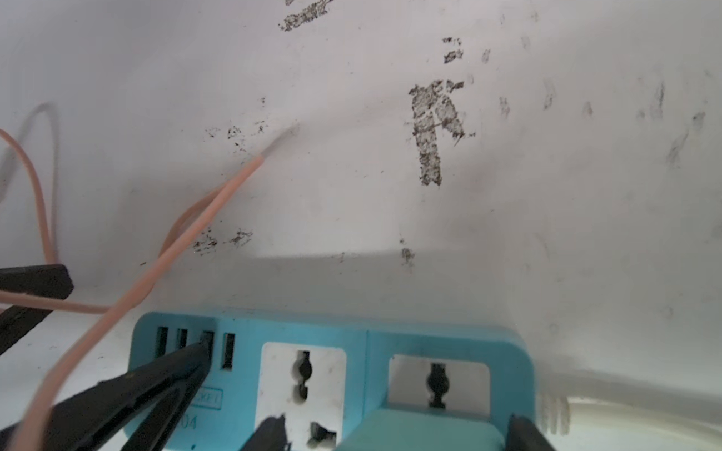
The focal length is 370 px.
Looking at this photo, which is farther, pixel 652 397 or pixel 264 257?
pixel 264 257

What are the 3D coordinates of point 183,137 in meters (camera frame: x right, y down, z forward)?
(-0.095, -0.045, 0.213)

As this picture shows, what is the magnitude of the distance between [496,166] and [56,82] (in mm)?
271

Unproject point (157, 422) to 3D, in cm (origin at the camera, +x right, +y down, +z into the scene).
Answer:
(-6.8, 6.2, 13.4)

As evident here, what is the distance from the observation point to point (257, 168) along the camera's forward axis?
0.195 meters

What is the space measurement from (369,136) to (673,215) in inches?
5.05

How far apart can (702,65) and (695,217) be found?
0.057 m

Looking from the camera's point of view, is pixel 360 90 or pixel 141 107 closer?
pixel 360 90

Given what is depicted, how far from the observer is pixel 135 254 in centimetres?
21.1

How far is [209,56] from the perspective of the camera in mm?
215

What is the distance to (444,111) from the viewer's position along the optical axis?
16.7 cm

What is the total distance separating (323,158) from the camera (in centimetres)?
18.4

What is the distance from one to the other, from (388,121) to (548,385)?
124 mm

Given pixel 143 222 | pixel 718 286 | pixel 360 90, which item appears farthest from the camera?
pixel 143 222

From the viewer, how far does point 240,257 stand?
0.624ft

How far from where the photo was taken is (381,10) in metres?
0.185

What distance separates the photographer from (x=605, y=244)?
0.453 feet

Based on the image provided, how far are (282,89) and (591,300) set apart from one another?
0.557 feet

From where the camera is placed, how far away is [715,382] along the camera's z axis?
120 millimetres

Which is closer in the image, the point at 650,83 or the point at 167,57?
the point at 650,83

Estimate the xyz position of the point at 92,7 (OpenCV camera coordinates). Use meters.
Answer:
(-0.167, -0.128, 0.251)

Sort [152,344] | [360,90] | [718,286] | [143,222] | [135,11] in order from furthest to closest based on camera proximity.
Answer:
[135,11]
[143,222]
[360,90]
[152,344]
[718,286]

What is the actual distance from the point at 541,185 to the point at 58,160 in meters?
0.270
